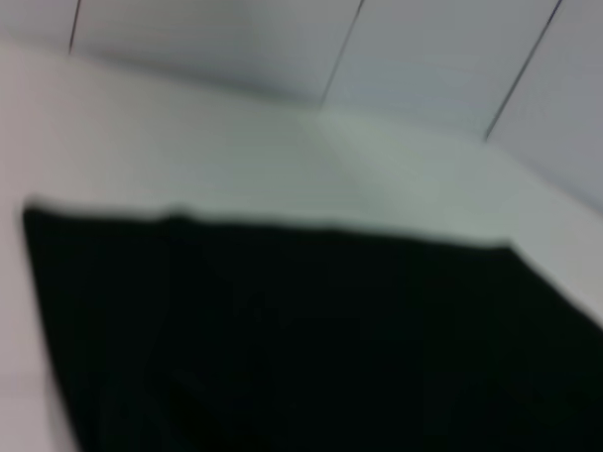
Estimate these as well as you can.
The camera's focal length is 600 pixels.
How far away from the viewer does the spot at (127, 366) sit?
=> 12.7 inches.
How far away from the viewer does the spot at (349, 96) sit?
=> 37.5 inches.
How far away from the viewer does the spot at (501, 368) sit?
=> 18.0 inches.
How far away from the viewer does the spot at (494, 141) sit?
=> 42.0 inches.
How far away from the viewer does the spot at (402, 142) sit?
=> 34.4 inches.
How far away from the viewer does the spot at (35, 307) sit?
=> 13.3 inches.
